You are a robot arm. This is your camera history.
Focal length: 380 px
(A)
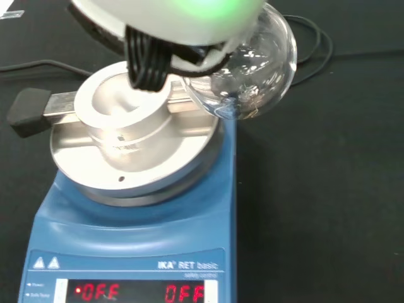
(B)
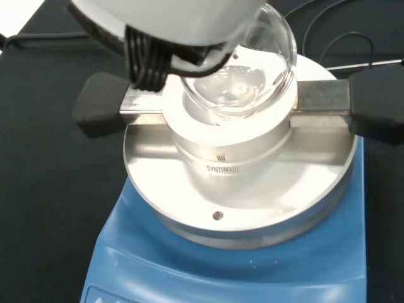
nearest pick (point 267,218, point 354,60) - Point 267,218.
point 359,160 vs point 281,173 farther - Point 359,160.
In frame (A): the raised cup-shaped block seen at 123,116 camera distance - 28.5 cm.
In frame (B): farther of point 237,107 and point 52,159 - Point 52,159.
